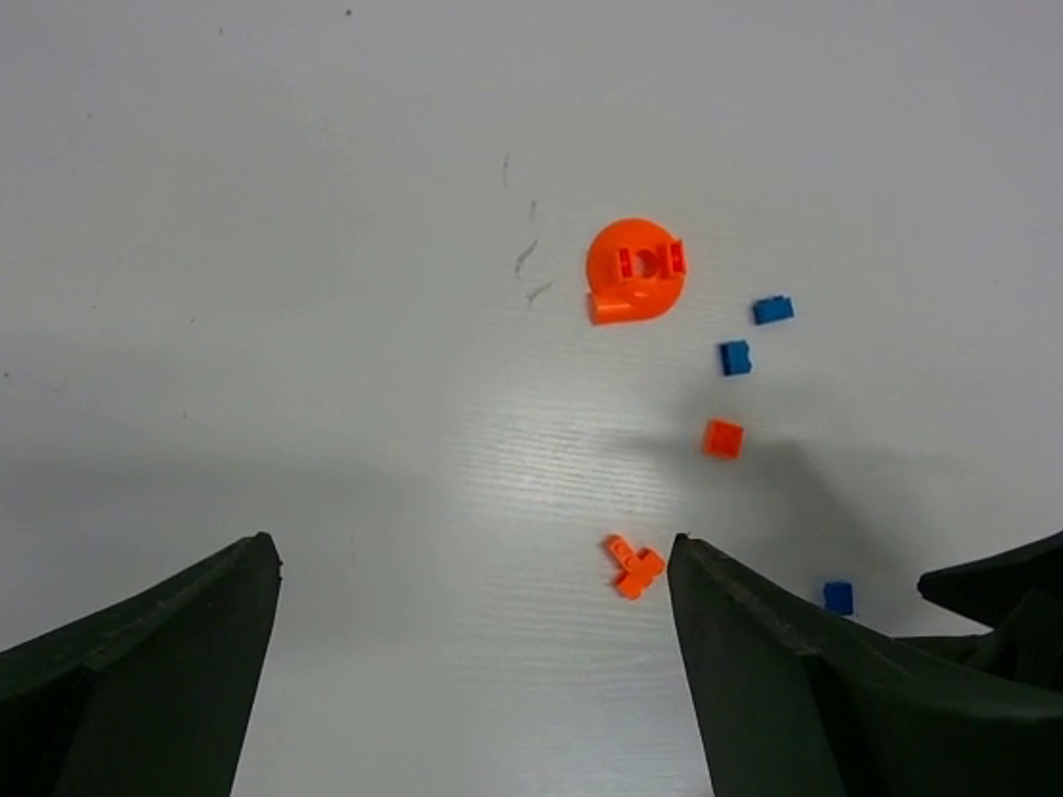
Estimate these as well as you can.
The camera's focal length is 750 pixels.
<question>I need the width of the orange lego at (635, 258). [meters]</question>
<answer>0.045 meters</answer>
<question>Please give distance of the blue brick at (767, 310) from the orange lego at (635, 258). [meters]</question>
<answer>0.069 meters</answer>
